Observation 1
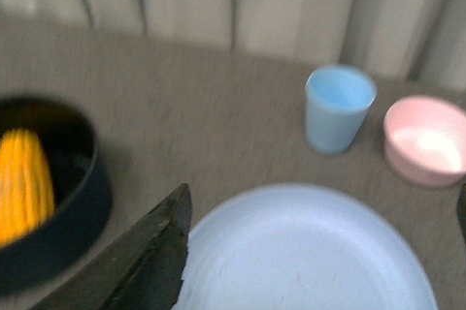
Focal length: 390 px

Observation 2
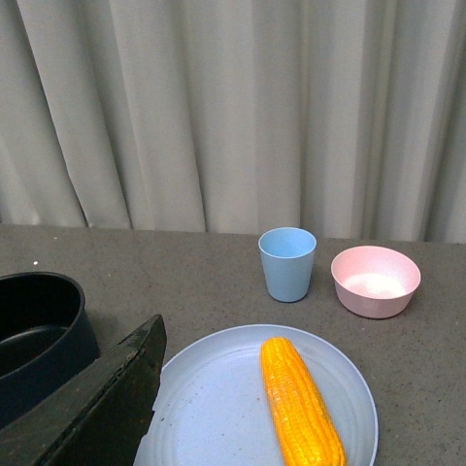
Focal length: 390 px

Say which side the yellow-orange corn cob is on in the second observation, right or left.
right
